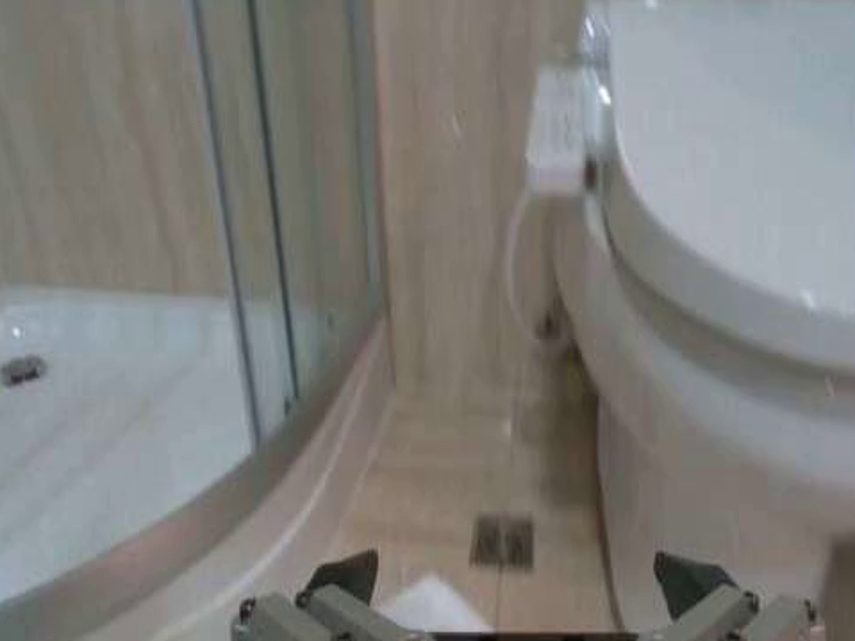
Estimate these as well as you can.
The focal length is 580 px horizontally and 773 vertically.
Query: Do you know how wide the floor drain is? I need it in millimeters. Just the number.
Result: 98
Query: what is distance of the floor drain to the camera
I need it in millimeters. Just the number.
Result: 918
